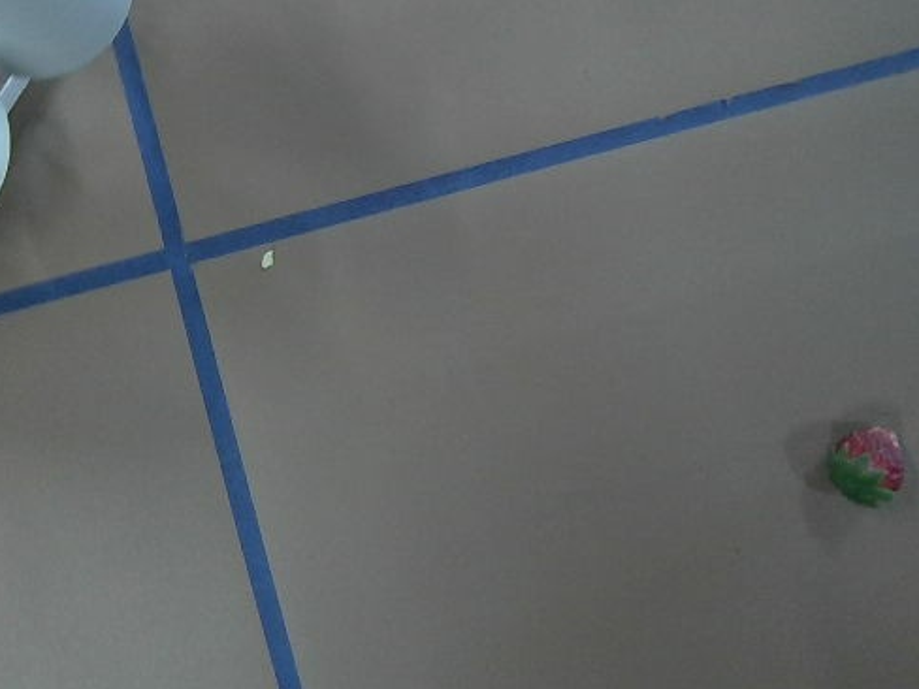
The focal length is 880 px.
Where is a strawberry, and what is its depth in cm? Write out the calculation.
Location: (869, 456)
Opposite edges: (866, 428), (866, 505)
Size in pixels = 505 - 428 = 77 px
Real size ≈ 3.4 cm
Depth = focal length × real size / size in pixels = 880 × 3.4 / 77 = 38.9 cm
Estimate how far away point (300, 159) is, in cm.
40.4
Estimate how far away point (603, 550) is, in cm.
40.2
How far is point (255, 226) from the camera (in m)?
0.401
